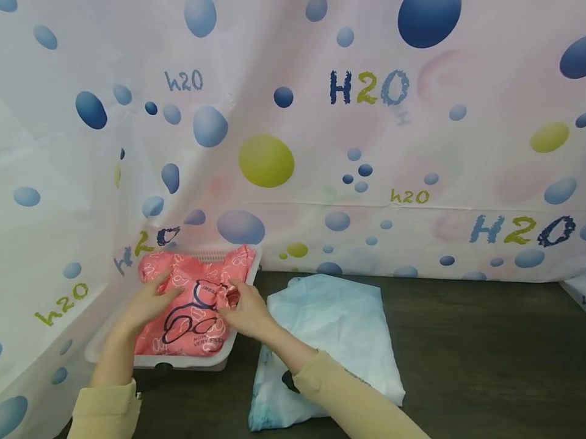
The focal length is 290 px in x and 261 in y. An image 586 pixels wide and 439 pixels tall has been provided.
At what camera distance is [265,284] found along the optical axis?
0.716 m

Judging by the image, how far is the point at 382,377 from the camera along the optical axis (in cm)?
49.1

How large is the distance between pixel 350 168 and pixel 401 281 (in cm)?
37.4

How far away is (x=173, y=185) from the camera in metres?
0.623

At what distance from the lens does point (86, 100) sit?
450 millimetres

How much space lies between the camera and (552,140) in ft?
1.595

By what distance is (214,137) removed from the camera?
54.0 cm

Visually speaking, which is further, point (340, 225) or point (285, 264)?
point (285, 264)

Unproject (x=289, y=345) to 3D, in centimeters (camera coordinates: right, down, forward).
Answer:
(-0.4, 20.1, 41.5)

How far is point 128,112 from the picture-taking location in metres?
0.545

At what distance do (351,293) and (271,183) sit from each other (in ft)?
1.093

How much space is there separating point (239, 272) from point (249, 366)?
0.212 metres

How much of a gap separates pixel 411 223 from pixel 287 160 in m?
0.319

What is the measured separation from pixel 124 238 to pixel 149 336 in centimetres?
23.1

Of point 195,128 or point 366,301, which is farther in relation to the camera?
point 366,301

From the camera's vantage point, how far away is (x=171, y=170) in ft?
2.034

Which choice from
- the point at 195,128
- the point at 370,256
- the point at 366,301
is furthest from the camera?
the point at 370,256

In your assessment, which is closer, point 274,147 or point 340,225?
point 274,147

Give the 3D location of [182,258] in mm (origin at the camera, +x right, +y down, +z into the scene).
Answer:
(-270, 105, 714)

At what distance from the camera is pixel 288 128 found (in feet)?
1.844

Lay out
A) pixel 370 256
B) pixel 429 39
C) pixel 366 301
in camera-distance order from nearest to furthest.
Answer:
pixel 429 39
pixel 366 301
pixel 370 256

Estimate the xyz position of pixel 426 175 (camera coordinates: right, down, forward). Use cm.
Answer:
(26.8, -9.8, 56.5)

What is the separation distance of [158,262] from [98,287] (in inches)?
5.72
